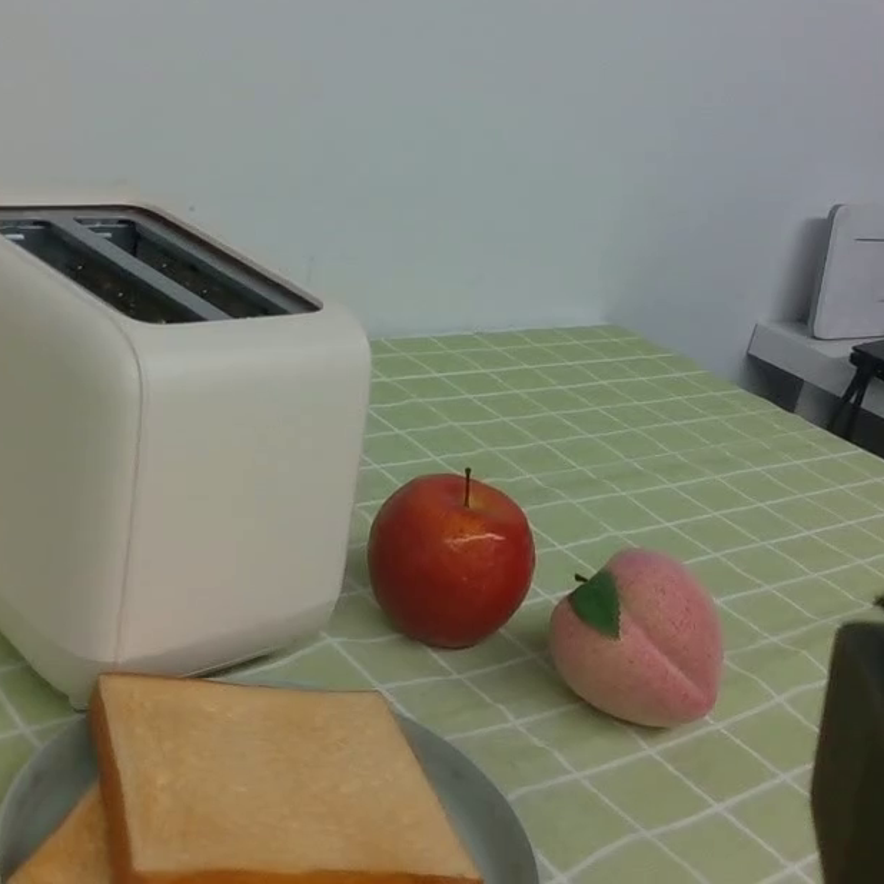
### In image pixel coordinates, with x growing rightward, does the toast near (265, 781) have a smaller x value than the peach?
yes

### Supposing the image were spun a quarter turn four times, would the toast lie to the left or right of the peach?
left

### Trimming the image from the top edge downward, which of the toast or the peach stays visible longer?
the toast

